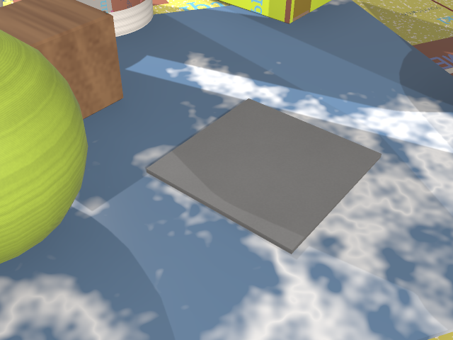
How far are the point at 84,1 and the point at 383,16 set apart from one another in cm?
18.7

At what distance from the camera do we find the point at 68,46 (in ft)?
0.713

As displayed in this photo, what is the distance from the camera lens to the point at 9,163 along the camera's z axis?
0.449 ft

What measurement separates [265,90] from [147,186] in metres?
0.090

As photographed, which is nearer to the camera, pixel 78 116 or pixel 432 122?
pixel 78 116

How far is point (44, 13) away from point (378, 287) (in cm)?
17.5

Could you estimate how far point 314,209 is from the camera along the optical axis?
195 millimetres

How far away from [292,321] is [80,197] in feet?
0.307

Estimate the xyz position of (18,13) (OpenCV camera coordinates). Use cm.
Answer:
(-8.9, -6.7, 22.7)

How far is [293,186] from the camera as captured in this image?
20.4 cm

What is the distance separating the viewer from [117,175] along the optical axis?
21.1 cm

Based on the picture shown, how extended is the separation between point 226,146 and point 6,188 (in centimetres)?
10.4

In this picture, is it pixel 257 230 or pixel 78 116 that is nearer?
pixel 78 116

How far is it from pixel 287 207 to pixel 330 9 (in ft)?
0.645

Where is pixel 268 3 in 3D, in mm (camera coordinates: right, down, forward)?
(26, -104, 327)

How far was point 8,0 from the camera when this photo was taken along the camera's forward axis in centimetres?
35.4

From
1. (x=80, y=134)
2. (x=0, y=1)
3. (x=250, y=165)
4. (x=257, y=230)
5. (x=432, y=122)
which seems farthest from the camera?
(x=0, y=1)

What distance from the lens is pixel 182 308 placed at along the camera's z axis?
0.162 m

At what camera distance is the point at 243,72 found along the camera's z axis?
0.912ft

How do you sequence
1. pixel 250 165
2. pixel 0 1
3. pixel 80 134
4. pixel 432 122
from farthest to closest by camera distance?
1. pixel 0 1
2. pixel 432 122
3. pixel 250 165
4. pixel 80 134

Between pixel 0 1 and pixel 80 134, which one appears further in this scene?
pixel 0 1

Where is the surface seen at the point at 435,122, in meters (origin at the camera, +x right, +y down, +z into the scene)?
(0.097, -0.022, 0.244)

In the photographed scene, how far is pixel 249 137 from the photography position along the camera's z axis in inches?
9.03
